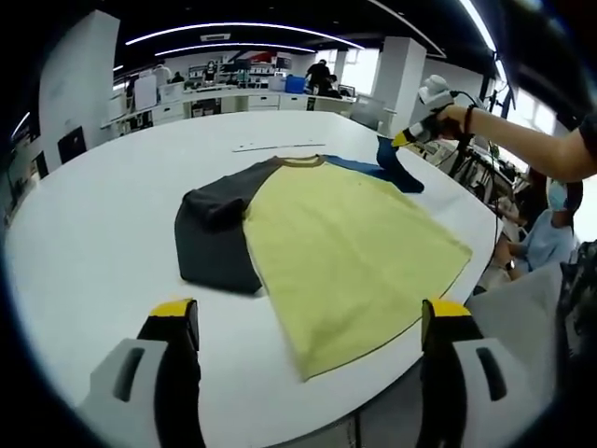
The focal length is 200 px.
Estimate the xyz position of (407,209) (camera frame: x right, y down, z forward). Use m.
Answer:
(0.208, -0.020, 0.374)

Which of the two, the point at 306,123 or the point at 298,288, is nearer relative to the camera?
the point at 298,288

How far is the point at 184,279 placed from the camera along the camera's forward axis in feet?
0.64

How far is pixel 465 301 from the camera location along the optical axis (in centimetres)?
21.6

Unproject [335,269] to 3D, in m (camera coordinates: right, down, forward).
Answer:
(0.035, 0.064, 0.244)

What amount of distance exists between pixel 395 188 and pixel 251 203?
0.32m

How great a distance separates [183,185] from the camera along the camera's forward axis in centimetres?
34.4

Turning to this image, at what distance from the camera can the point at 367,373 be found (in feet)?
0.48

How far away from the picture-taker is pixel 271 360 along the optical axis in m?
0.15

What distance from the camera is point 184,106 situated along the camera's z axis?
1.61 meters

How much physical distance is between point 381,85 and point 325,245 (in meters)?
4.91

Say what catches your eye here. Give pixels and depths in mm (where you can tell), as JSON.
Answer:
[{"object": "table", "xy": [84, 243]}, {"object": "shirt", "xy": [350, 247], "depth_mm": 276}, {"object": "blue sleeve", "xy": [390, 168], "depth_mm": 460}, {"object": "grey sleeve", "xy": [216, 233], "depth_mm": 259}]

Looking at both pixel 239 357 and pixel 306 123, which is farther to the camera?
pixel 306 123

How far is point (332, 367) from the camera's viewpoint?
0.494 ft

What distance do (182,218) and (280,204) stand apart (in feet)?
0.55

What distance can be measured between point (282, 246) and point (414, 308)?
19.7cm

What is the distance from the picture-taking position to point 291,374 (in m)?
0.14

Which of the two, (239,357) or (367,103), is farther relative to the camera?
(367,103)
